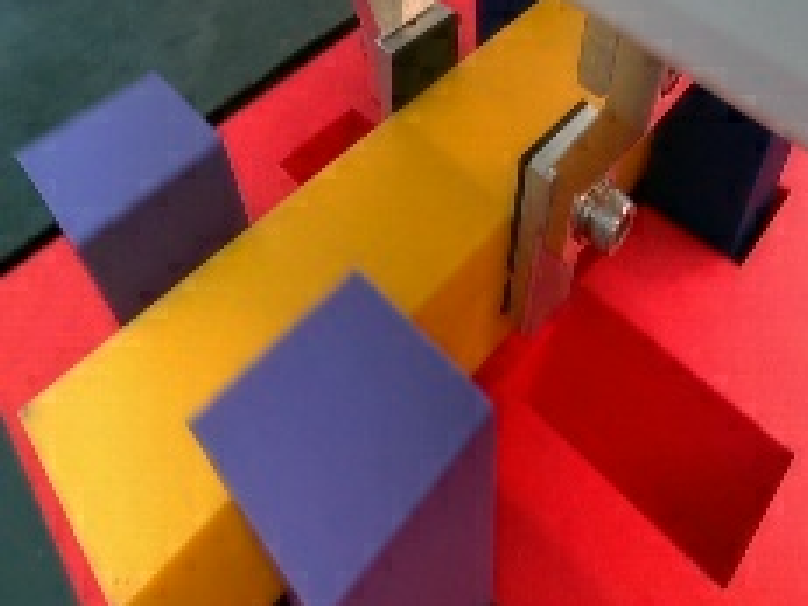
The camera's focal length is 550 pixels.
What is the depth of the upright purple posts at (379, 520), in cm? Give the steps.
Actual size ≈ 3.1 cm
Edges: (278, 571), (494, 465)
Apparent size = sqrt((494 - 278)^2 + (571 - 465)^2) = 241 px
Distance from the camera = focal length * actual size / apparent size = 550 * 3.1 / 241 = 7.1 cm
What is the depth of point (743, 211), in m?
0.15
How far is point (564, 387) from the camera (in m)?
0.18
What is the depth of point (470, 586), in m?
0.10
